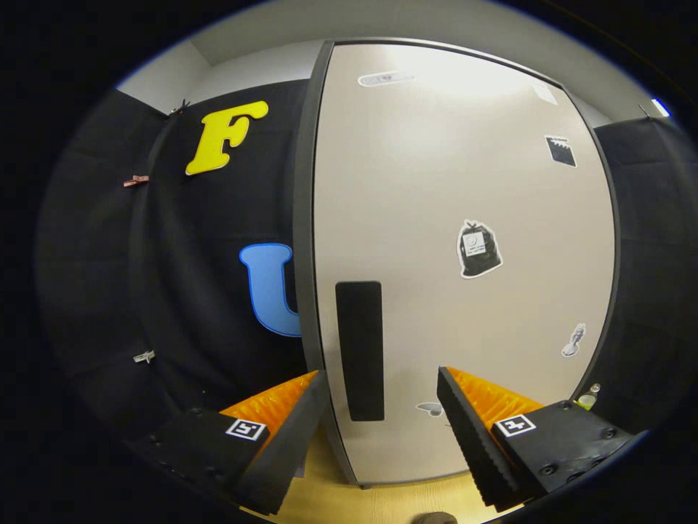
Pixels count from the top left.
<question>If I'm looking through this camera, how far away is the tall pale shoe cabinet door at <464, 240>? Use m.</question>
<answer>Close to 0.18 m.</answer>
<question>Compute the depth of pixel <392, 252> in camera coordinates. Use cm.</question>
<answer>About 19 cm.</answer>
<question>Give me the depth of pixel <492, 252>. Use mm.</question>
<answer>Approximately 180 mm.</answer>
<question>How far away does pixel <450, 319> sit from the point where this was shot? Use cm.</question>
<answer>About 19 cm from the camera.</answer>
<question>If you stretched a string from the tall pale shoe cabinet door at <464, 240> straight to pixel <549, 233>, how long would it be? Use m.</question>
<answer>My estimate is 0.10 m.</answer>
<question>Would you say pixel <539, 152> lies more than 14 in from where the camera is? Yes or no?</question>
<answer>no</answer>
